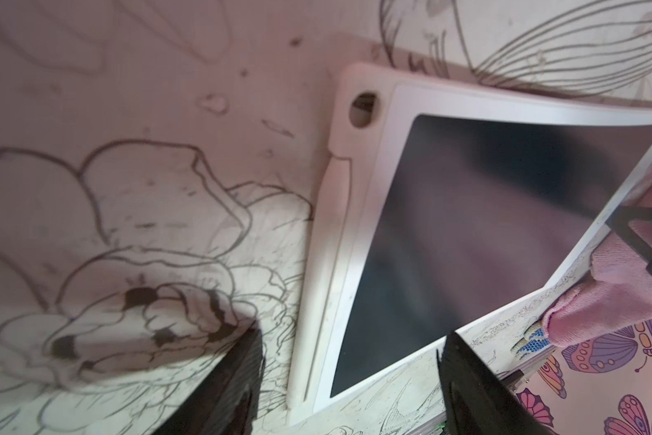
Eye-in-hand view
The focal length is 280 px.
Is the tablet at (463,225) lost if only the left half of the frame is kept?
Answer:
Yes.
In the camera's image, would moving the white stylus at (326,268) straight to the right head it toward the tablet at (463,225)?
Answer:
Yes.
